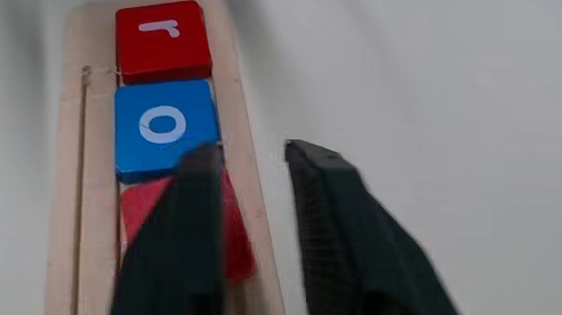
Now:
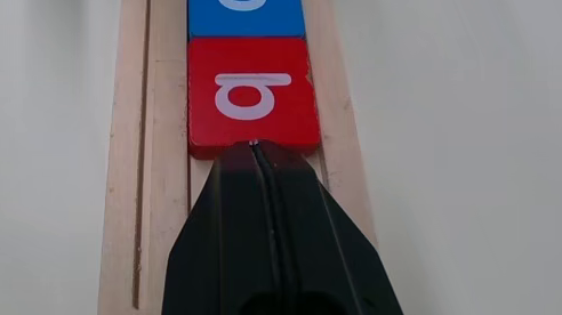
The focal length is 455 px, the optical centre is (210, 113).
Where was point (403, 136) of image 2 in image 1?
hidden
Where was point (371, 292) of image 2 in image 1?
on the gripper
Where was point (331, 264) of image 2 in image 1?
on the gripper
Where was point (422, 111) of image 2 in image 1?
hidden
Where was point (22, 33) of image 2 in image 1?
out of view
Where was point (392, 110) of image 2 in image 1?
hidden
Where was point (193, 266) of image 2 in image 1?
on the gripper
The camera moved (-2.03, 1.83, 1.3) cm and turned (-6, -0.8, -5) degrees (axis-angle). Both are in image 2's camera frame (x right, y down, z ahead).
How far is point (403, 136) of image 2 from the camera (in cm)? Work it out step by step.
Same point in image 1: hidden, so can't triangulate
Estimated depth ≈ 12.3 cm
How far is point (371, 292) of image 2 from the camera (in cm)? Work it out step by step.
Same point in image 1: it moves with the camera, so can't triangulate
Estimated depth ≈ 6.1 cm
